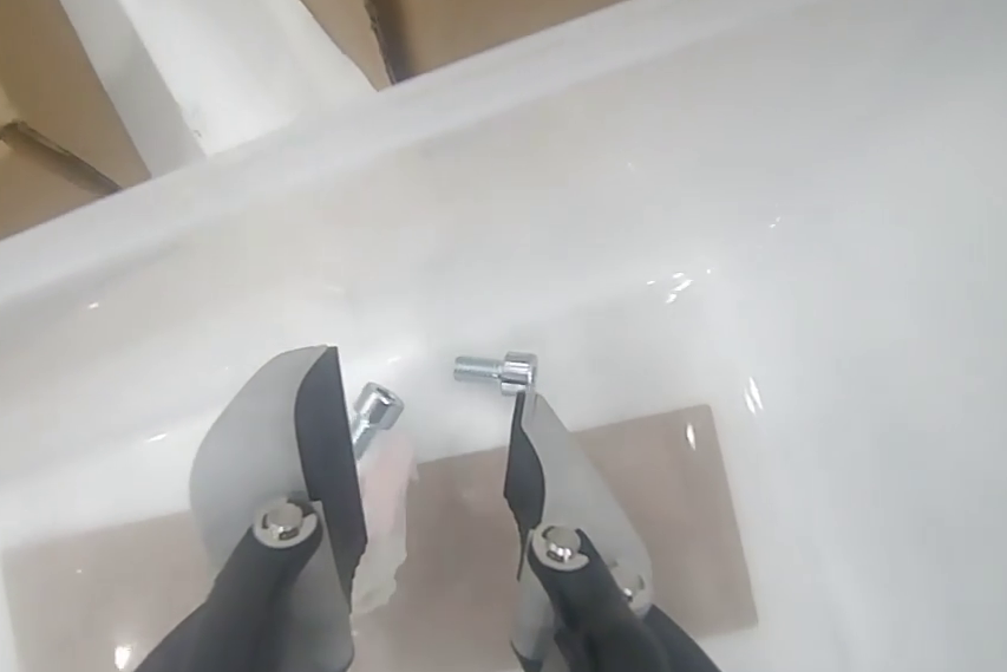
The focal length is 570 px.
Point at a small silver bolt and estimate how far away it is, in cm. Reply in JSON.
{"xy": [515, 372], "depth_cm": 15.5}
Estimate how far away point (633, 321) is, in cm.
15.8
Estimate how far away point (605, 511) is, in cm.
10.3
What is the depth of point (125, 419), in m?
0.17
